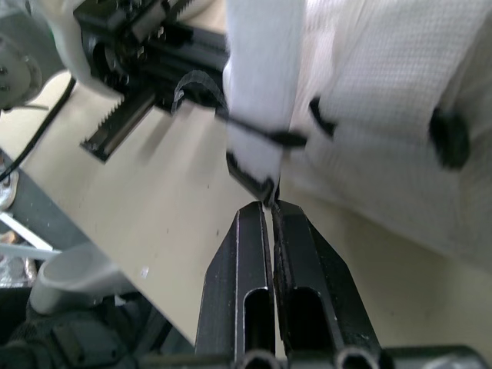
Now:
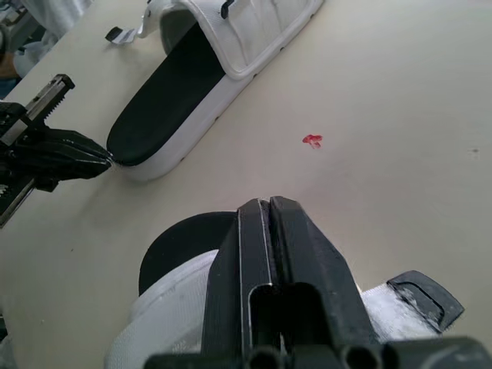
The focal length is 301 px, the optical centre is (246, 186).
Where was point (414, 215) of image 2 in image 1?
out of view
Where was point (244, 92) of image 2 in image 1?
out of view
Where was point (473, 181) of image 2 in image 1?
out of view
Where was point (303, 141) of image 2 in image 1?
out of view
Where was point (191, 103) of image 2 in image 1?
out of view
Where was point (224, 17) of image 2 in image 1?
out of view
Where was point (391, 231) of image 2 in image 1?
out of view
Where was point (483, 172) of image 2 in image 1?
out of view
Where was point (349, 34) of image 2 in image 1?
out of view
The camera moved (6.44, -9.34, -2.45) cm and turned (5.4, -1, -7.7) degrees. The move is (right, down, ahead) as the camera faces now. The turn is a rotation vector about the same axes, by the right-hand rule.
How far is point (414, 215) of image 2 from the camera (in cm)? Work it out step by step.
Match in image 1: out of view, so can't triangulate
Estimated depth ≈ 14.6 cm
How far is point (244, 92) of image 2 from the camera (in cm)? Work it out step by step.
Match in image 1: out of view, so can't triangulate
Estimated depth ≈ 25.1 cm
